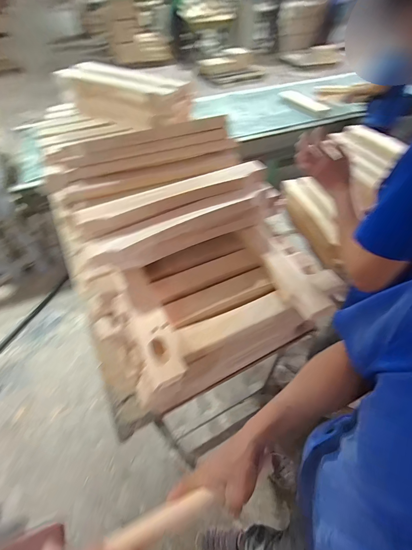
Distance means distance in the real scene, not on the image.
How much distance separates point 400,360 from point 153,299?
1.547 feet

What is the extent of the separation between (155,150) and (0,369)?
1503 millimetres

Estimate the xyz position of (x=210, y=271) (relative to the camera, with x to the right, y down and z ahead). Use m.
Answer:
(0.013, -0.010, 0.695)

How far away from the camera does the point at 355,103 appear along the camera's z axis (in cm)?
199.1

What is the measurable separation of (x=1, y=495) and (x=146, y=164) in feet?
5.00

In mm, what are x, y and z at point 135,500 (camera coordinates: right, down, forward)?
(-300, 953, 1124)

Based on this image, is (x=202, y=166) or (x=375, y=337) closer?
(x=375, y=337)

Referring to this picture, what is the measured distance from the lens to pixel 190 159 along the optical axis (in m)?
0.81

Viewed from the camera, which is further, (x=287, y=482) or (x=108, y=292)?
(x=287, y=482)

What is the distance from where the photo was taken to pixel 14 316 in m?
1.83

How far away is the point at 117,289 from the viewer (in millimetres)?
644

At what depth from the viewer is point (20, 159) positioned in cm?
161.2

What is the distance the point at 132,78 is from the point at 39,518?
1.79 meters

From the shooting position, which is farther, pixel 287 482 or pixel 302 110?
pixel 302 110

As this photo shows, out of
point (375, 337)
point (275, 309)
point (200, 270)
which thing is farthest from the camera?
point (200, 270)

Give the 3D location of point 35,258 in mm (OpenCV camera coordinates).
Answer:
(-1185, -115, 1844)

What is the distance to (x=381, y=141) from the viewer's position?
1.19 meters

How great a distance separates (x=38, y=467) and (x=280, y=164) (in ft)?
9.32

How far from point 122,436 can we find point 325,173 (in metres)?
0.81

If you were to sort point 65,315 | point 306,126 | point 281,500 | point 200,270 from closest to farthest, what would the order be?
point 200,270 < point 281,500 < point 65,315 < point 306,126

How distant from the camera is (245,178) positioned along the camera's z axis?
706mm

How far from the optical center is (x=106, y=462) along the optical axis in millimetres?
1160

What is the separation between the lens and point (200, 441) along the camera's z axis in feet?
4.02
